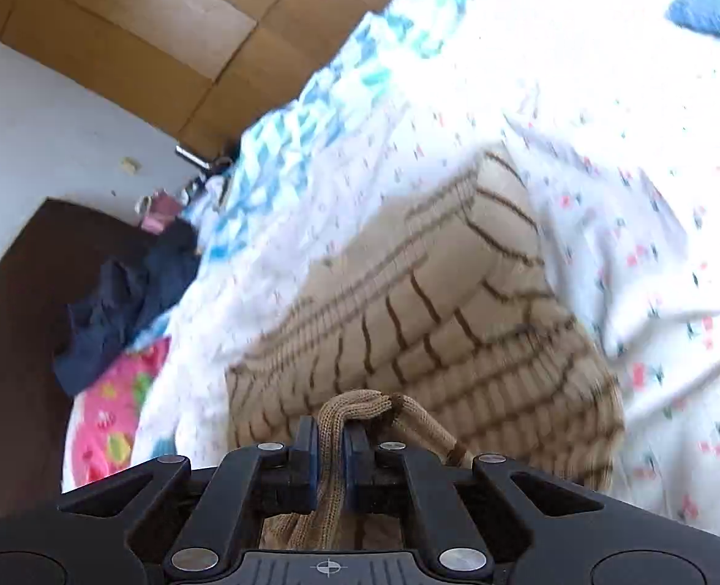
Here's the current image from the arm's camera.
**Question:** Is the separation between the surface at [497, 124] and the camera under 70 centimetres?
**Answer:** Yes

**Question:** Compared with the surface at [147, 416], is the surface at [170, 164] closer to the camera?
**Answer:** No

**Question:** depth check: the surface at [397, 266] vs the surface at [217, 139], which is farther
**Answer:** The surface at [217, 139]

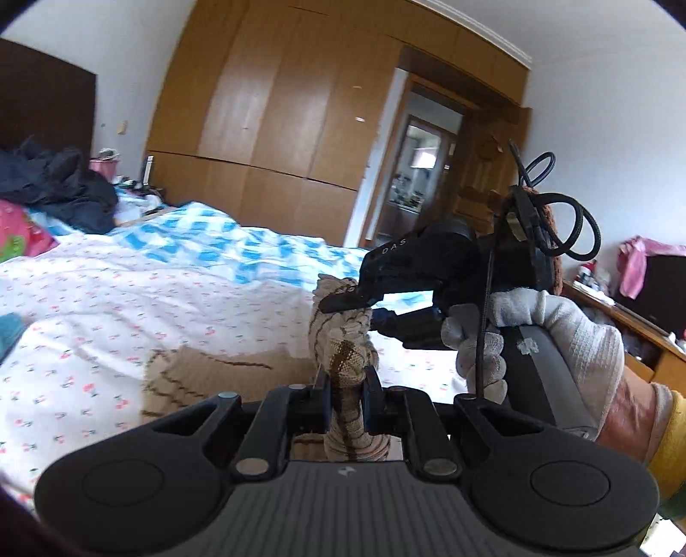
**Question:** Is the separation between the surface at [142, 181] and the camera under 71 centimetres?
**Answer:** No

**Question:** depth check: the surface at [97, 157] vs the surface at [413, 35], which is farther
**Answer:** The surface at [413, 35]

